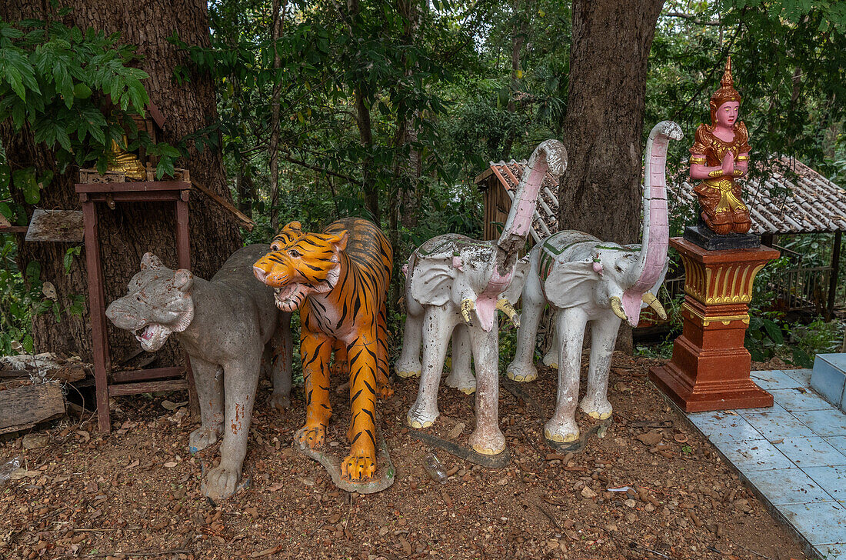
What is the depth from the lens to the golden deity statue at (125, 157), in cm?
362.5
